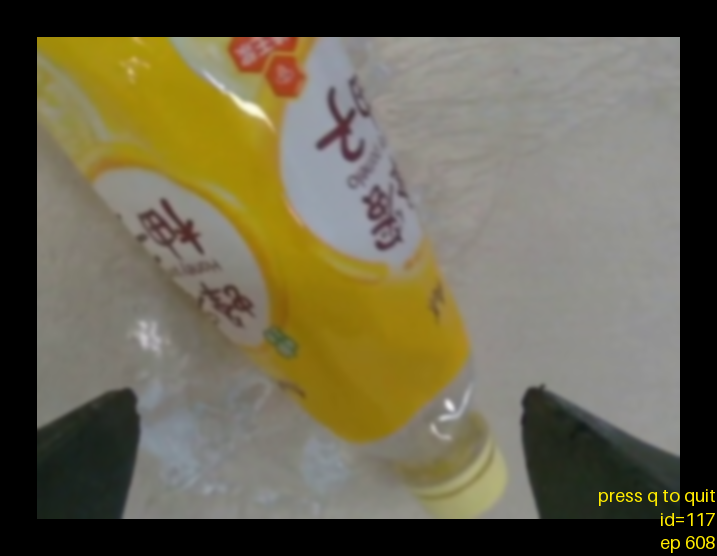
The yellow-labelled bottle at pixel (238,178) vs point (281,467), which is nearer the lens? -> yellow-labelled bottle at pixel (238,178)
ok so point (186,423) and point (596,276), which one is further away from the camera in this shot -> point (596,276)
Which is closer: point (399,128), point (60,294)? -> point (60,294)
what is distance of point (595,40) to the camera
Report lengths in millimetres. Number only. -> 252
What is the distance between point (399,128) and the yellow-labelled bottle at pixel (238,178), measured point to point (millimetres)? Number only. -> 97
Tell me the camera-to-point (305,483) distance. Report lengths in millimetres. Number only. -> 205
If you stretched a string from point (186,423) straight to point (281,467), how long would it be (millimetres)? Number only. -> 34
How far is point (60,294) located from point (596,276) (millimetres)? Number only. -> 189
